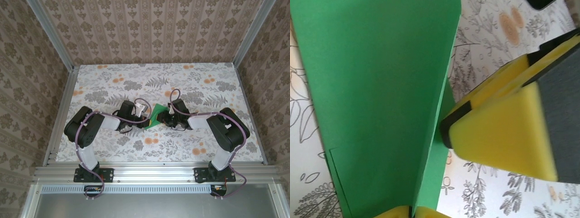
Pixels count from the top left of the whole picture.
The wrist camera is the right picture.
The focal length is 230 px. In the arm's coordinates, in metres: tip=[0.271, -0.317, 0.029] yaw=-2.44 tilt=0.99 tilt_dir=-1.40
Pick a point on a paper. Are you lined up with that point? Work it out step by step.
Paper: at (376, 99)
Where the gripper would land if lowered vertically: (392, 217)
Gap right in the picture ≈ -0.016 m
Gap up in the picture ≈ 0.054 m
Picture right, in the arm's axes = (cos(yaw), sin(yaw)) = (cos(-2.44), sin(-2.44)) = (-0.764, -0.645)
Picture up, in the arm's axes = (-sin(yaw), cos(yaw)) = (0.645, -0.764)
Move = gap right × picture right + gap up × picture up = -0.016 × (-0.764, -0.645) + 0.054 × (0.645, -0.764) = (0.047, -0.031) m
New position = tip + move = (0.271, -0.317) + (0.047, -0.031) = (0.318, -0.348) m
Length of the move = √(0.047² + (-0.031)²) = 0.056 m
Lined up (within 0.02 m)? 0.056 ≥ 0.02, so no
